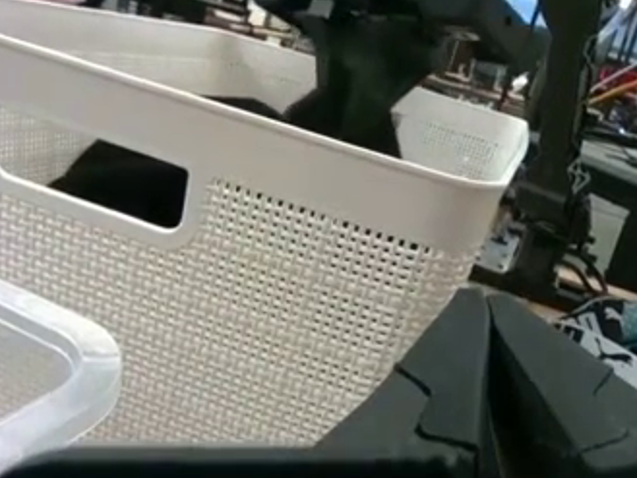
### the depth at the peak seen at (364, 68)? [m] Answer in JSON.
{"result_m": 0.365}

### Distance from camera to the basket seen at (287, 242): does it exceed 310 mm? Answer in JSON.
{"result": false}

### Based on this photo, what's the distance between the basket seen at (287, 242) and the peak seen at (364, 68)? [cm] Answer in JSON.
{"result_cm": 17.8}

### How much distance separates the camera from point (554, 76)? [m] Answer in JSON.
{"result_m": 0.597}

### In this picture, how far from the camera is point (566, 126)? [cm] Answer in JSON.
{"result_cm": 61.4}

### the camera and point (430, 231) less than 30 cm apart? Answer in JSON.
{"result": true}

